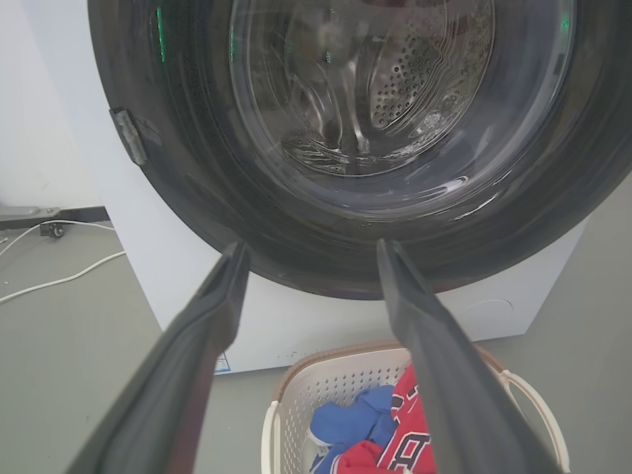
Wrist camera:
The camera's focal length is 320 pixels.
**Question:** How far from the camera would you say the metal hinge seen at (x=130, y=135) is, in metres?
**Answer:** Somewhere near 0.266 metres.

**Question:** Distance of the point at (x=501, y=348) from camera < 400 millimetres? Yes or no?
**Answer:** no

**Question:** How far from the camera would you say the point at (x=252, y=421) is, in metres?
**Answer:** I'd say 0.509 metres.

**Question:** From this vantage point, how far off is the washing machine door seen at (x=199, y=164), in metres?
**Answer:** 0.303 metres from the camera.

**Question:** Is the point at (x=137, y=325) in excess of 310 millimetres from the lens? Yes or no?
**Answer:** yes

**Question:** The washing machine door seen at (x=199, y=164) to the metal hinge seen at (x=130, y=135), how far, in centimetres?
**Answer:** Best guess: 6.0 centimetres.

